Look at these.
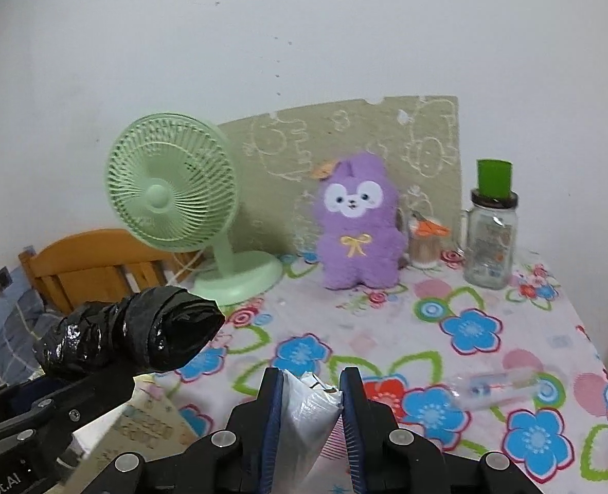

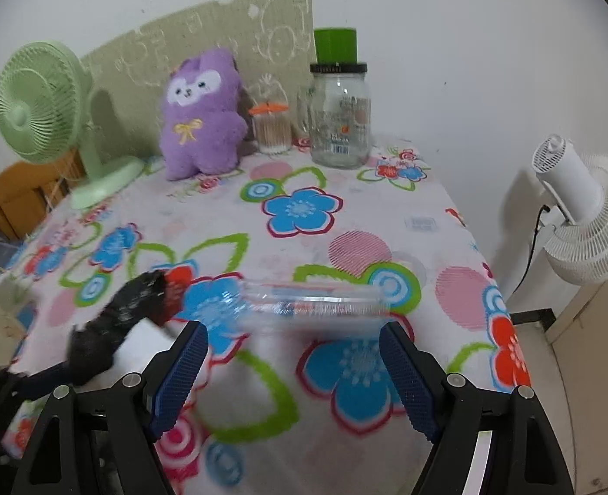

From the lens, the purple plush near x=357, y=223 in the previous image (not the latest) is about 47 cm away.
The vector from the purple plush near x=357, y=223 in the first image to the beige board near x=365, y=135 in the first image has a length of 17 cm.
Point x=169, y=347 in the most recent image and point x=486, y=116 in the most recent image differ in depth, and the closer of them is point x=169, y=347 in the most recent image.
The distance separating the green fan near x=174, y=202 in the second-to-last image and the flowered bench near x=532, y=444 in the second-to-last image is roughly 49 cm.
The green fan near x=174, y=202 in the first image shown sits 40 cm from the camera.
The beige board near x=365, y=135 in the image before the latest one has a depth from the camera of 52 cm.
